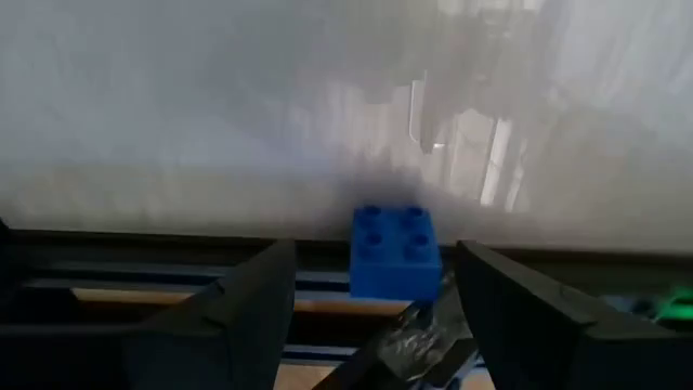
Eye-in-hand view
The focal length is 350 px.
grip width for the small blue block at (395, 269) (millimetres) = 32
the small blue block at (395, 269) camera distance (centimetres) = 12.6
